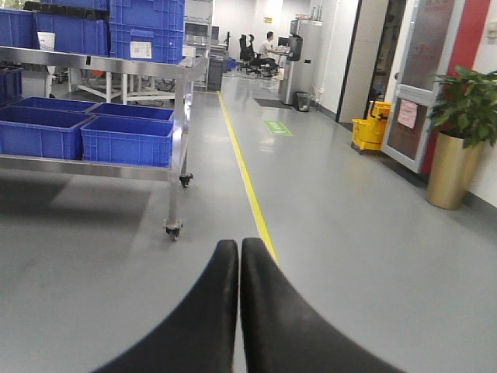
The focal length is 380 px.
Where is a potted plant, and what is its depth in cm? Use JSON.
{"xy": [463, 116], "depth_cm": 261.4}
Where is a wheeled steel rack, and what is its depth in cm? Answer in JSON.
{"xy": [185, 75], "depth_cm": 164.3}
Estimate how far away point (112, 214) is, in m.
2.140
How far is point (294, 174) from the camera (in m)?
3.182
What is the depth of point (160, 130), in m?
2.057
